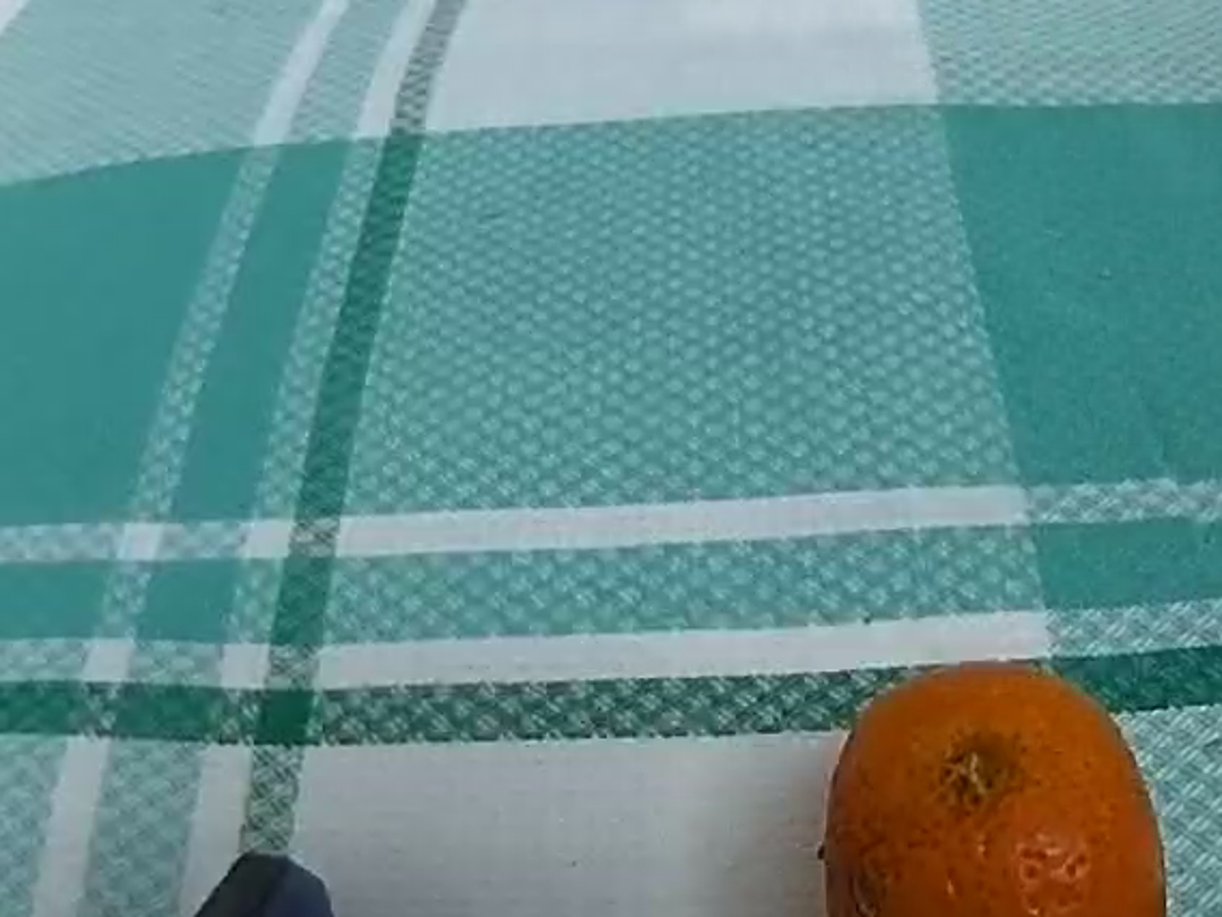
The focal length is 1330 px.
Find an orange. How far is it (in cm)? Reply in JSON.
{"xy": [995, 877], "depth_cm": 8.9}
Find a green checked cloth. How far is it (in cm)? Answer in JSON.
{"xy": [373, 351], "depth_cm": 16.0}
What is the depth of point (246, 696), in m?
0.13
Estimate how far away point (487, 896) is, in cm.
11.7
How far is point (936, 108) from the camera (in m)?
0.19
